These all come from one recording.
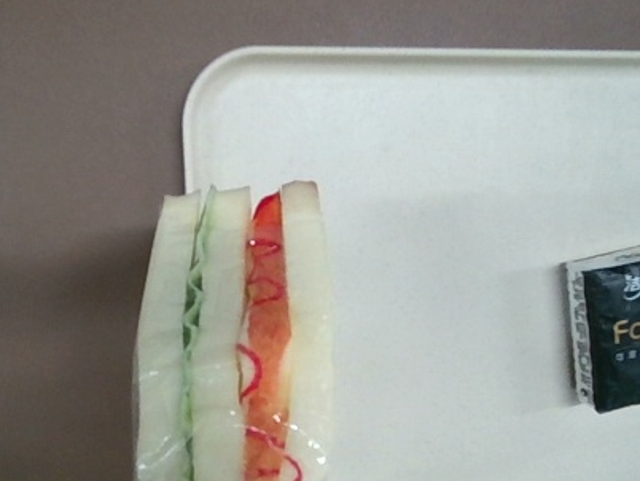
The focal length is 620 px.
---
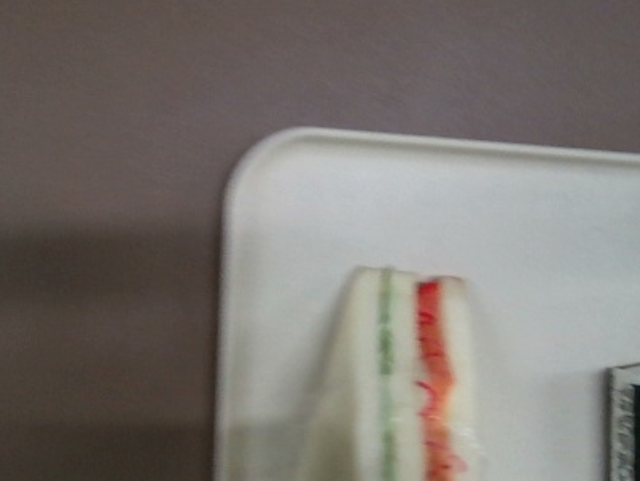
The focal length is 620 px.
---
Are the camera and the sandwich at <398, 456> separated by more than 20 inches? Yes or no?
no

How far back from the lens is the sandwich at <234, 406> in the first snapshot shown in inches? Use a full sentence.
Seen from the camera, the sandwich at <234, 406> in the first snapshot shown lies at a depth of 5.9 inches.

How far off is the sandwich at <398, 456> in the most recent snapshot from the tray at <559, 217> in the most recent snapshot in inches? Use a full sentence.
Taking depth into account, the tray at <559, 217> in the most recent snapshot and the sandwich at <398, 456> in the most recent snapshot are 5.4 inches apart.

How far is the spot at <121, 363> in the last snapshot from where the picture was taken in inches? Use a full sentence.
The camera is separated from the spot at <121, 363> in the last snapshot by 10.4 inches.

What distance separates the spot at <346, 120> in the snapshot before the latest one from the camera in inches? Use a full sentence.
Seen from the camera, the spot at <346, 120> in the snapshot before the latest one lies at a depth of 11.6 inches.

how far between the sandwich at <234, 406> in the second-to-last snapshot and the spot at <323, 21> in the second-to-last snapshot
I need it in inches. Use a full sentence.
A string stretched from the sandwich at <234, 406> in the second-to-last snapshot to the spot at <323, 21> in the second-to-last snapshot would measure 7.9 inches.

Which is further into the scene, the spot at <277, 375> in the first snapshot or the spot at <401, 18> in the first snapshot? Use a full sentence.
Comparing the spot at <277, 375> in the first snapshot with the spot at <401, 18> in the first snapshot, the object at greater depth is the spot at <401, 18> in the first snapshot.

